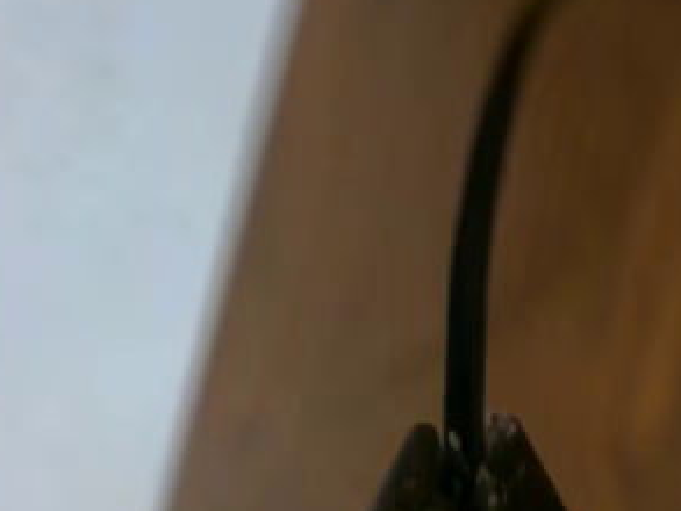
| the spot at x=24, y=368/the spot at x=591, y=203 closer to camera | spot at x=591, y=203 |
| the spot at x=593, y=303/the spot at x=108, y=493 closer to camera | spot at x=593, y=303 |
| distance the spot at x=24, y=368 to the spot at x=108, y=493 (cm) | 12.3 |
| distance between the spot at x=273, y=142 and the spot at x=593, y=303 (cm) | 26.9 |
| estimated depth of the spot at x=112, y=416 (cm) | 56.5 |
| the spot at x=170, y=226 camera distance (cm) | 55.1 |
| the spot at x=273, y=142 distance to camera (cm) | 52.9 |
